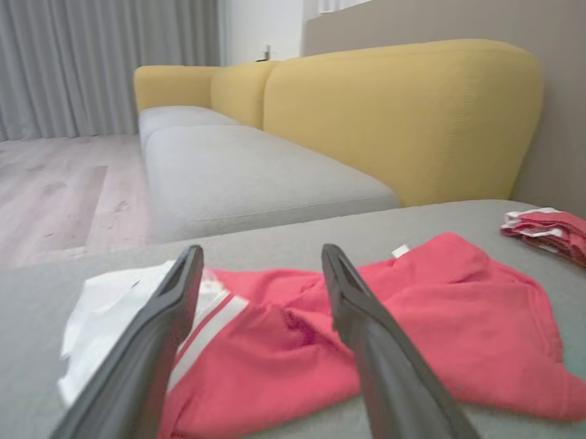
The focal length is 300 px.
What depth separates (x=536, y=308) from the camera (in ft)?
0.907

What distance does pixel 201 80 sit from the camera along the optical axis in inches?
96.36

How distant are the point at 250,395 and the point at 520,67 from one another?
2.836 feet

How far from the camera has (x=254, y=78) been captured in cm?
163.2

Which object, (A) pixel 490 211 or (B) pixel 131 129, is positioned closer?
(A) pixel 490 211

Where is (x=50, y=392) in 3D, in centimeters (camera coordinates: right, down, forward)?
(-16.1, 11.6, 17.3)

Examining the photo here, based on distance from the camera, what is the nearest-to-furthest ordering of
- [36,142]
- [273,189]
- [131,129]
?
1. [273,189]
2. [36,142]
3. [131,129]

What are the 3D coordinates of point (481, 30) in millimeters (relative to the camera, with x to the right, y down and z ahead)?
(535, -539, 898)

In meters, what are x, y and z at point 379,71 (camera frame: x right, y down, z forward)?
(0.238, -0.409, 0.860)

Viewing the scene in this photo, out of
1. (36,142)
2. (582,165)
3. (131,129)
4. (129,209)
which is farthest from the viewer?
(131,129)

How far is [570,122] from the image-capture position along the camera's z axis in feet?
2.435

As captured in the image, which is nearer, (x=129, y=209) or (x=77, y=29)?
(x=129, y=209)

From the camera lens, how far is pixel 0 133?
2.533 m

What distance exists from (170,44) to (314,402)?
11.901 feet

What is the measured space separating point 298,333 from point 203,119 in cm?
170.0

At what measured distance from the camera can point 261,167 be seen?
0.746 m

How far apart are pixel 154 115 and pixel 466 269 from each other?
2004 mm

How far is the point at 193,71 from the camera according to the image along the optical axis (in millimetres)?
2436

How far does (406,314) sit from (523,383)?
0.082 m

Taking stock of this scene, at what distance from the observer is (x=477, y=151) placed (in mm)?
722

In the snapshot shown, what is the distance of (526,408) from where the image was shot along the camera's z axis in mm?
192

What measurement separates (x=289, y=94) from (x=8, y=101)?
2939 millimetres

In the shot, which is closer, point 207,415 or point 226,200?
point 207,415
